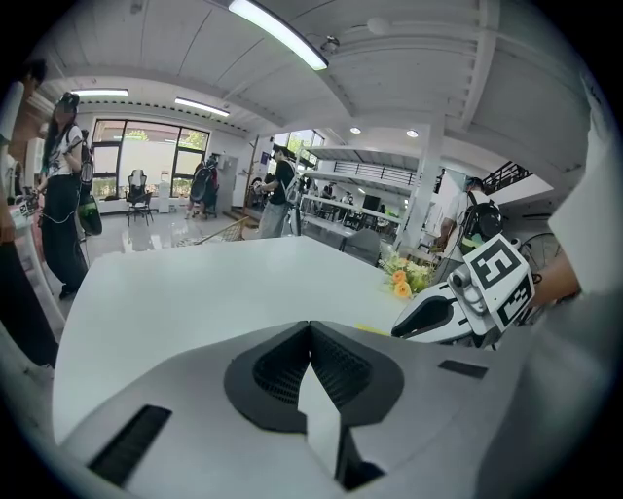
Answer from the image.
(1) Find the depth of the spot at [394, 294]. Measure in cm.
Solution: 40.0
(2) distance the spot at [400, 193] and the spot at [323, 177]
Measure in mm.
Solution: 1373
